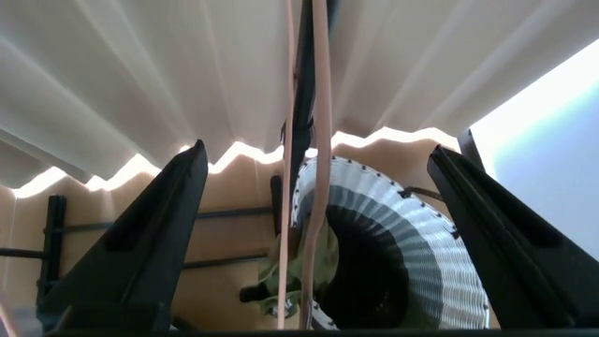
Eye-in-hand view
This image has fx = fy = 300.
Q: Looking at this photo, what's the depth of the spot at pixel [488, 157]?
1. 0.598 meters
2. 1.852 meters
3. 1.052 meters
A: 3.
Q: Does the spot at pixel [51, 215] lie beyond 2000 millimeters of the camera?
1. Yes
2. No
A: 2.
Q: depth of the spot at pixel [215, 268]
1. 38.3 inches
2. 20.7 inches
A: 1.
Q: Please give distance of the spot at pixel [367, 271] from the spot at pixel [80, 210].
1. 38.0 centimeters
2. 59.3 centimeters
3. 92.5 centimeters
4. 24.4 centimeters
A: 3.
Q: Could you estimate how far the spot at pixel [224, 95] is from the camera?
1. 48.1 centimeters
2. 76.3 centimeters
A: 2.
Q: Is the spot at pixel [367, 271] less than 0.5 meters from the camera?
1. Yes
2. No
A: 2.
